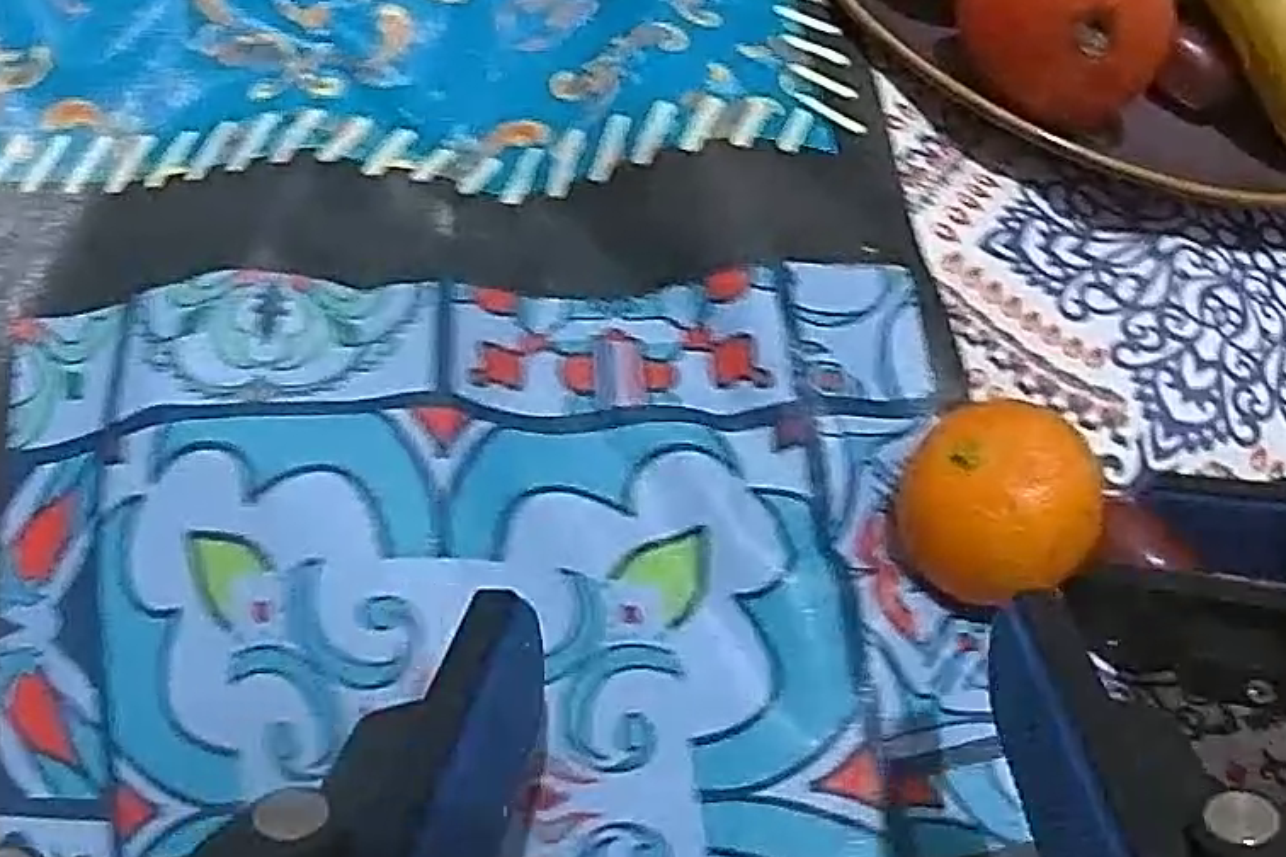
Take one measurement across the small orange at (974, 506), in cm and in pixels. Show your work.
Real size ≈ 3.4 cm
Opposite edges: (895, 533), (1096, 466)
Size in the image = √((1096 − 895)² + (533 − 466)²) = 212 px
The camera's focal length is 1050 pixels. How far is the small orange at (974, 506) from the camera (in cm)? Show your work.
Depth = focal length × real size / size in the image = 1050 × 3.4 / 212 = 16.8 cm
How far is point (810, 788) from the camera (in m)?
0.150
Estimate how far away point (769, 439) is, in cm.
18.3
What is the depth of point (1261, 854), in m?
0.068
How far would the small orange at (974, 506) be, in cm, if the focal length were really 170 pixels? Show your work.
Depth = focal length × real size / size in the image = 170 × 3.4 / 212 = 2.7 cm
